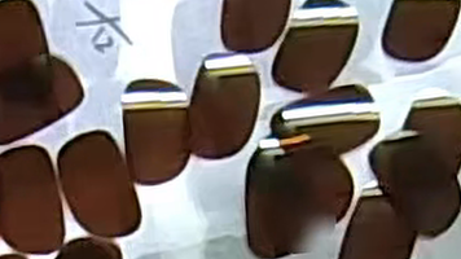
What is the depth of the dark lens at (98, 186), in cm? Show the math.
Opposite edges: (78, 136), (118, 239)
Real size ≈ 5.1 cm
Size in pixels = √((118 − 78)² + (239 − 136)²) = 110 px
Focal length ≈ 990 px
Depth = focal length × real size ÷ size in pixels = 990 × 5.1 ÷ 110 = 45.9 cm
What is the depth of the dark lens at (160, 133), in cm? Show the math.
Opposite edges: (153, 80), (159, 185)
Real size ≈ 4.9 cm
Size in pixels = √((159 − 153)² + (185 − 80)²) = 105 px
Depth = focal length × real size ÷ size in pixels = 990 × 4.9 ÷ 105 = 46.2 cm
